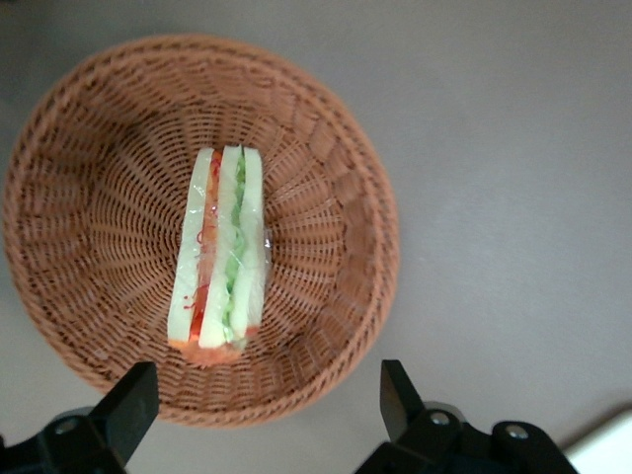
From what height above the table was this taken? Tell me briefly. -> The camera is at 31.9 centimetres.
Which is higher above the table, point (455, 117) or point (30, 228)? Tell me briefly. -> It's point (30, 228).
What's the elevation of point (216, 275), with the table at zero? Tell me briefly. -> Its height is 10.3 centimetres.
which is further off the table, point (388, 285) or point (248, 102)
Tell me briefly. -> Point (388, 285) is higher.
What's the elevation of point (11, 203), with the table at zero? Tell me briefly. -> It's 5.1 centimetres up.
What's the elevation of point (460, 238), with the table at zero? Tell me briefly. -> Its height is 0.0 centimetres.
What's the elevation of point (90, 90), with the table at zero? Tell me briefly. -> Its height is 4.8 centimetres.
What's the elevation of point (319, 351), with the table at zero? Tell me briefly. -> Its height is 3.6 centimetres.
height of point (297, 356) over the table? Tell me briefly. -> It's 2.5 centimetres up.
